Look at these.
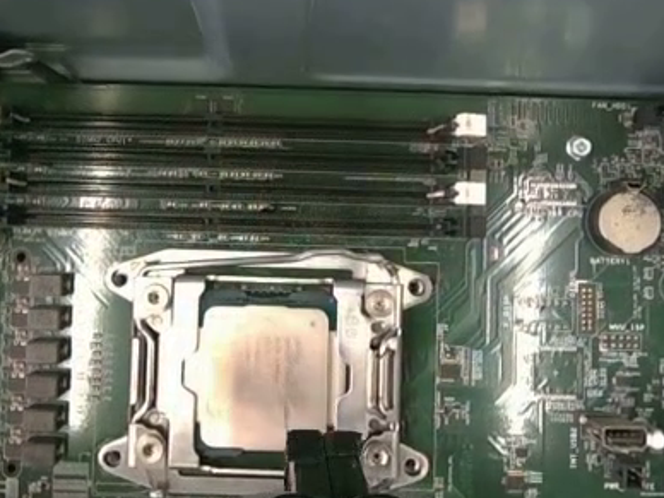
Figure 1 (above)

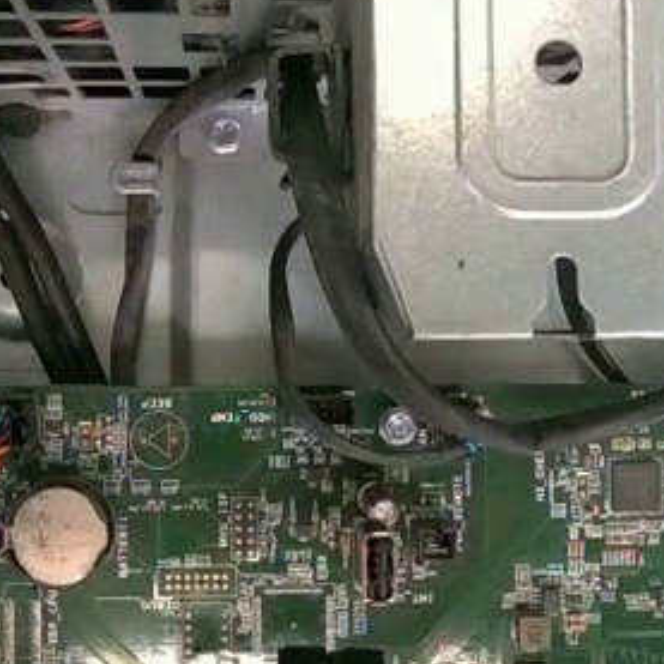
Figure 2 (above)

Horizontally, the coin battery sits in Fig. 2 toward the left.
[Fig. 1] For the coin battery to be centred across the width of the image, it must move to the left.
